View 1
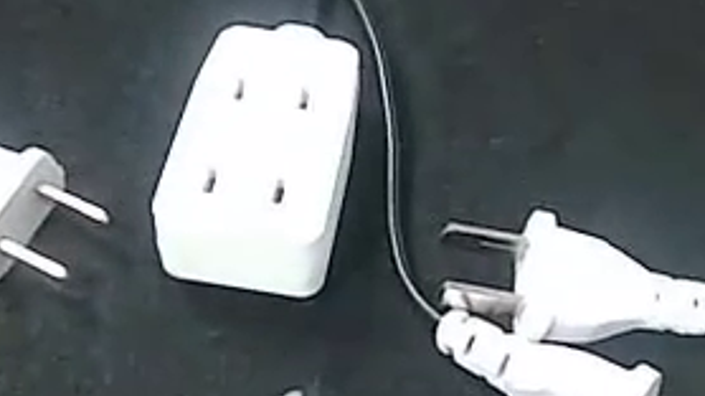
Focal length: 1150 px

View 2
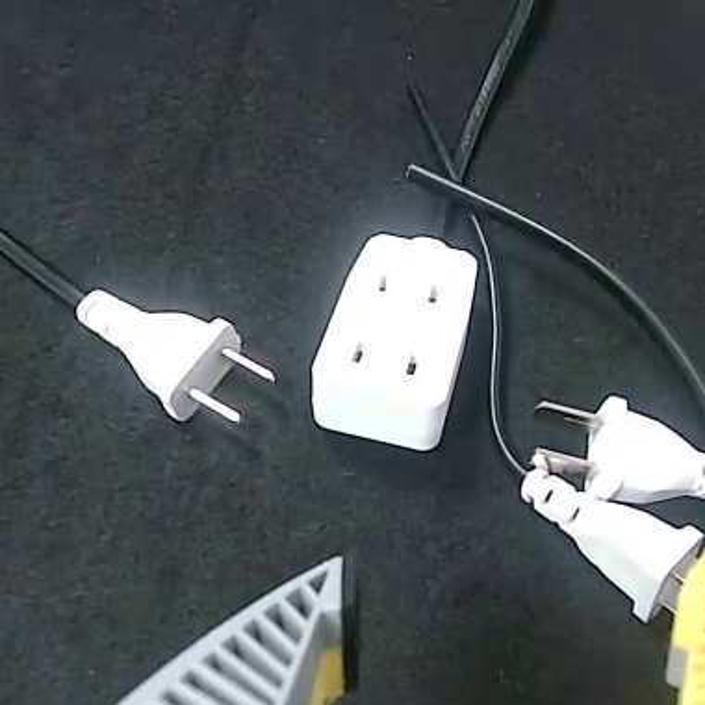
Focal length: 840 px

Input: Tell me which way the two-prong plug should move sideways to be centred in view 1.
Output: Left
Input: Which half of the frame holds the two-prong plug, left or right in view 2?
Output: Left
